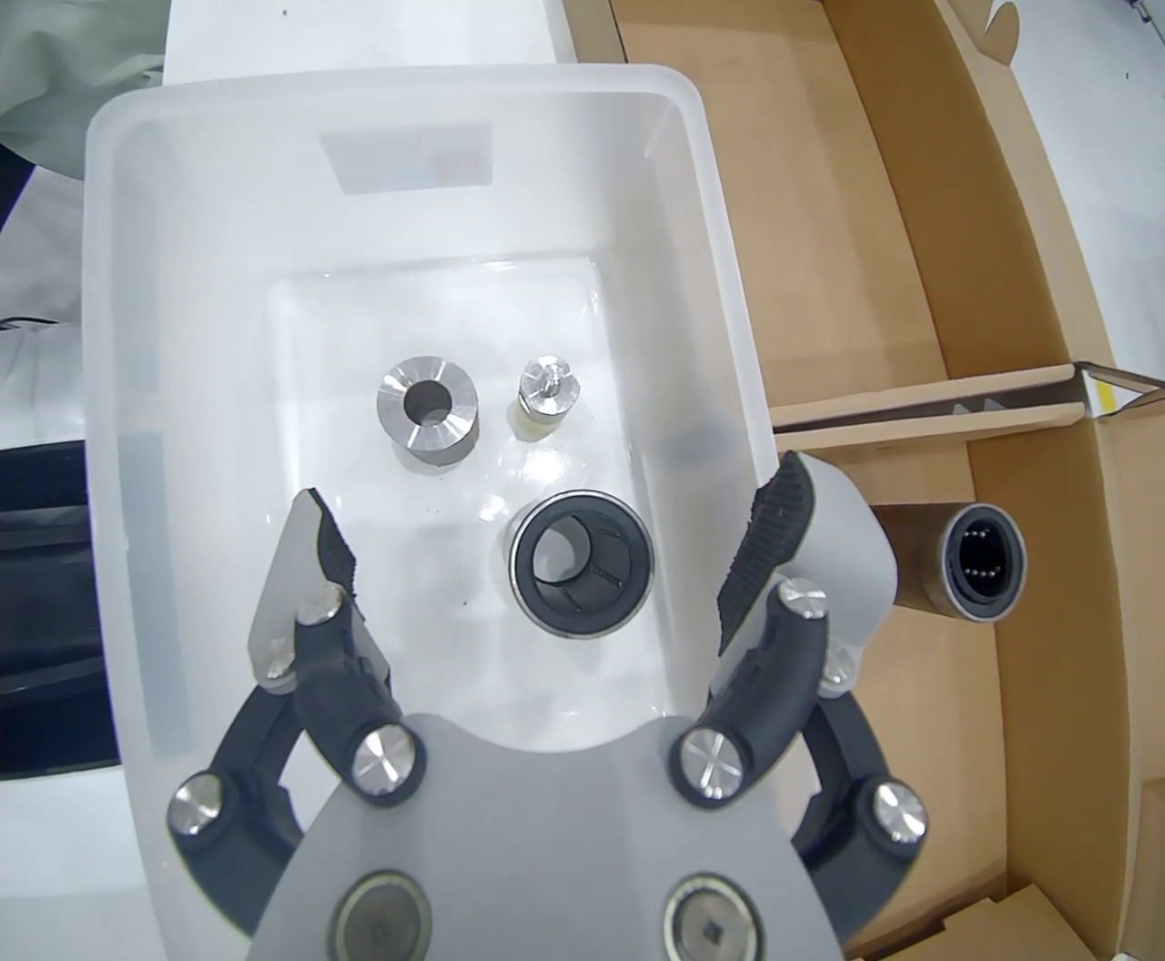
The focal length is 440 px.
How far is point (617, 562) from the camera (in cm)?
16.7
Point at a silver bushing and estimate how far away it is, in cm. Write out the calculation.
Location: (429, 411)
Endpoints: (377, 410), (477, 410)
Span in pixels = 477 - 377 = 100 px
Real span ≈ 3.7 cm
Distance = focal length * real span / span in pixels = 440 * 3.7 / 100 = 16.3 cm
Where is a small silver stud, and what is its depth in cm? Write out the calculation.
Location: (550, 385)
Endpoints: (520, 376), (574, 403)
Span in pixels = sqrt((574 - 520)^2 + (403 - 376)^2) = 60 px
Real span ≈ 2.5 cm
Distance = focal length * real span / span in pixels = 440 * 2.5 / 60 = 18.3 cm
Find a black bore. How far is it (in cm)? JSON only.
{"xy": [580, 563], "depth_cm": 21.9}
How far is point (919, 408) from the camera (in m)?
0.189
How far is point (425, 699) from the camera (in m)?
0.204
